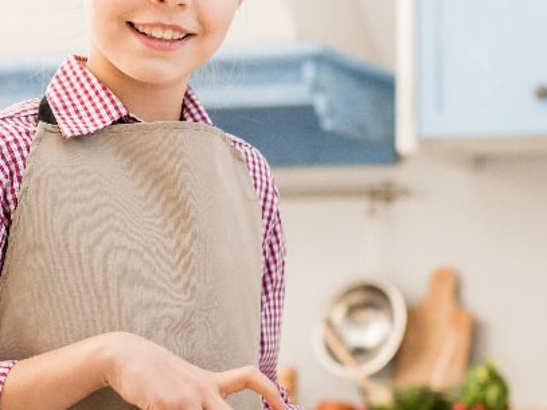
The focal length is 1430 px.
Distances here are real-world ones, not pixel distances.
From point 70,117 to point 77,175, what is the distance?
61 mm

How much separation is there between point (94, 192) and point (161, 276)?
10cm

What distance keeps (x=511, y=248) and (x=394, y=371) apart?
1.45ft

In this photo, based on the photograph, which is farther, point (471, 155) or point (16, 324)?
point (471, 155)

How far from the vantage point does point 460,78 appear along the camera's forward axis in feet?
11.0

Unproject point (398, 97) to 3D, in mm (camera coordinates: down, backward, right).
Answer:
(-256, -3389, 298)

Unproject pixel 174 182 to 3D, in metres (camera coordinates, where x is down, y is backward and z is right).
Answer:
(-0.02, -1.29, -0.09)

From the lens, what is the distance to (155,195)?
4.24 ft

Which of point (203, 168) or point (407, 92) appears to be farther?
point (407, 92)

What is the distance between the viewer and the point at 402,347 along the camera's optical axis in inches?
147

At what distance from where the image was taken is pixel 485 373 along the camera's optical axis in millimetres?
3262

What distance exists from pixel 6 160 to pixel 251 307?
10.7 inches

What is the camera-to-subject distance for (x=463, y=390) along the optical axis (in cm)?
330

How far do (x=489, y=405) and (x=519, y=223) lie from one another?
0.62 m

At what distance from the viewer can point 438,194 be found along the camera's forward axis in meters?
3.78

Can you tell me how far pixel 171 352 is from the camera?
1.17m

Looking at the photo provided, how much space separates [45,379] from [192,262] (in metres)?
0.21

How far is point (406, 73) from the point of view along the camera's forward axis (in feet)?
11.2

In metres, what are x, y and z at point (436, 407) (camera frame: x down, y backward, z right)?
(0.47, -3.32, 0.38)

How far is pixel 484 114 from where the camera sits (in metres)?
3.33
